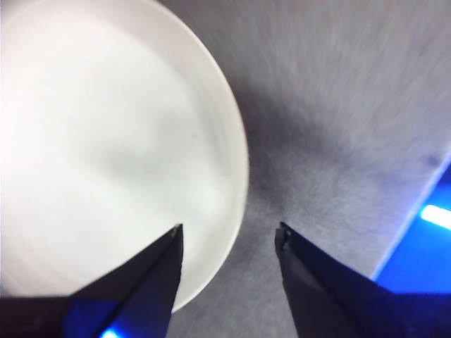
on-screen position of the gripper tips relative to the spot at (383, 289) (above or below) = above
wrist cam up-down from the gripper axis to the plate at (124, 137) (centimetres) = up by 2.2
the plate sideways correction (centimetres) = left by 6.4
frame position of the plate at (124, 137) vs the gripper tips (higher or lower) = higher
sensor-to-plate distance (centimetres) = 19.3
